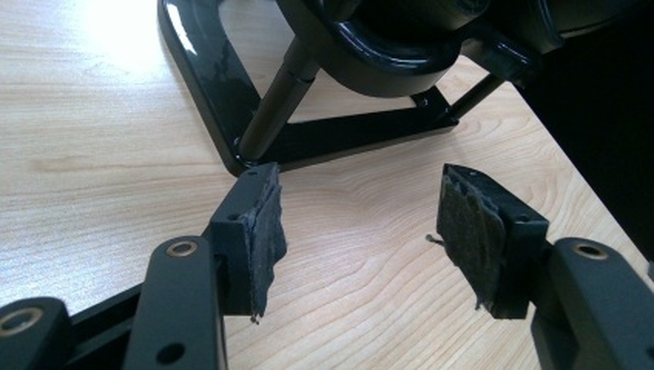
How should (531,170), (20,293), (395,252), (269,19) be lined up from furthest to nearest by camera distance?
(531,170) → (269,19) → (395,252) → (20,293)

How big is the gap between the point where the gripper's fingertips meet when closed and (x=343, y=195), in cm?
11.8

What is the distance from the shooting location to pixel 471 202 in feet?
0.287

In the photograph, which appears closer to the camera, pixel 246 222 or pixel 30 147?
pixel 246 222

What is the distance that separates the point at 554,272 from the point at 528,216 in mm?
12

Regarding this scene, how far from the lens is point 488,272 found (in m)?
0.080

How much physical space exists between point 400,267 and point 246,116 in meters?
0.140

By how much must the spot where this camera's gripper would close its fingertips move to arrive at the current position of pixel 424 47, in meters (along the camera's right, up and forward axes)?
(0.034, 0.069, 0.035)

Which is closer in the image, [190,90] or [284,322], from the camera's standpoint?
[284,322]

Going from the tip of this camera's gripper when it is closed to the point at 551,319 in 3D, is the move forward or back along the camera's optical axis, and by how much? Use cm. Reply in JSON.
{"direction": "back", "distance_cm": 4.6}

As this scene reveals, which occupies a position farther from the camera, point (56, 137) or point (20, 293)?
point (56, 137)

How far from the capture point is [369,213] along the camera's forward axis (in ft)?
0.771

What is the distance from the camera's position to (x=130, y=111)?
180mm

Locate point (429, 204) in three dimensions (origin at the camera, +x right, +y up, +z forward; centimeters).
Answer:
(8.5, -1.6, 27.8)

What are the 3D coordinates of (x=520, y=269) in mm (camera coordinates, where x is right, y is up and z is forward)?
(43, -19, 74)

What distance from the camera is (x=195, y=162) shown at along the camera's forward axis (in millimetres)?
185

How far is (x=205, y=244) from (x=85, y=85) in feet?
0.521

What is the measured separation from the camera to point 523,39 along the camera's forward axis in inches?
9.18

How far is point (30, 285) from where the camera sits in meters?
0.123

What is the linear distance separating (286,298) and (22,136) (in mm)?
141

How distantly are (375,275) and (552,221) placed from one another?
0.291 meters

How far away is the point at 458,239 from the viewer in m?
0.095

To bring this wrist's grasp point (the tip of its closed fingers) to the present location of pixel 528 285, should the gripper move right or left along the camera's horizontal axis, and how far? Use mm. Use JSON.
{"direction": "right", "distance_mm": 36}

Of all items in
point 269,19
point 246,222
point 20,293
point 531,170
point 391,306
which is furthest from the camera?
point 531,170

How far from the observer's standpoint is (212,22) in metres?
0.232

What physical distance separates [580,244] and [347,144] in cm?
18.7

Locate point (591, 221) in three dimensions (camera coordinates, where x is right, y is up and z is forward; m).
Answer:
(0.358, -0.049, 0.450)
